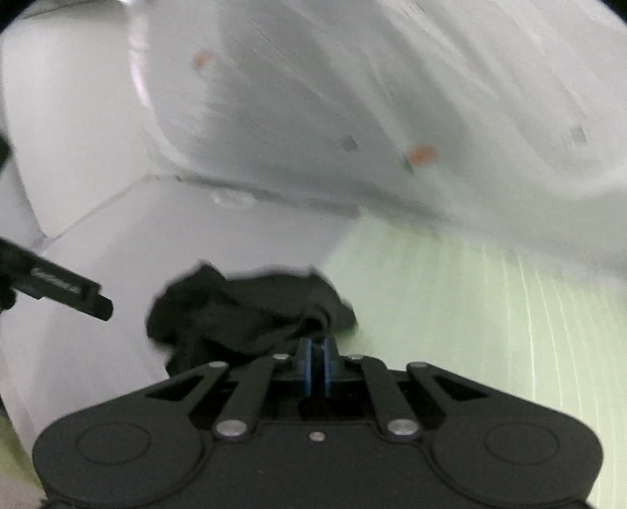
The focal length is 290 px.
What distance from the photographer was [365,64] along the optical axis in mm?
345

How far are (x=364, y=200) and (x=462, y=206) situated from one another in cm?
17.5

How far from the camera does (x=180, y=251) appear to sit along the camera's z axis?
1.431 ft

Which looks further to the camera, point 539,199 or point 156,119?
point 156,119

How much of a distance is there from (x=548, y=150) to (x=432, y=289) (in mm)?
285

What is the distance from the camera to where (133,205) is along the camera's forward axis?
55.8 cm

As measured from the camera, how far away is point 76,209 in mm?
518

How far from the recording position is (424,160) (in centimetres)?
42.1

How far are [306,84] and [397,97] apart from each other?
0.145 m

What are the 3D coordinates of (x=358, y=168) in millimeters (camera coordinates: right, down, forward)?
(67, -177, 474)

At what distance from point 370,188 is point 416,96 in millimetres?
186

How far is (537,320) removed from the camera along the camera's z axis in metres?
0.350

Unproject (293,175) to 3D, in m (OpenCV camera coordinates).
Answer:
(-0.048, -0.183, 0.531)

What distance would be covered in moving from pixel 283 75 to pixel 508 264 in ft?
1.661

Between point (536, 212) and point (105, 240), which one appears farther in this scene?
point (105, 240)

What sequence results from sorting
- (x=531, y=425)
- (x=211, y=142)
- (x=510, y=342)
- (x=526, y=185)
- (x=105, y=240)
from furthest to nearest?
(x=211, y=142)
(x=105, y=240)
(x=526, y=185)
(x=510, y=342)
(x=531, y=425)

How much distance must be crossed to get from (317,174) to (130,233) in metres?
0.373

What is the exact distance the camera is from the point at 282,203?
0.558 metres

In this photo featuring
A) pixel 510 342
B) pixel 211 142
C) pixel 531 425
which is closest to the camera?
pixel 531 425

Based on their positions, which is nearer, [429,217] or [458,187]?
[458,187]

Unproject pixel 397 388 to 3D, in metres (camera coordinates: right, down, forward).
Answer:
(0.021, 0.031, 0.072)

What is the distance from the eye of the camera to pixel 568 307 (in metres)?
0.372

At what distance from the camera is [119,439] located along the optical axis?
0.141 ft
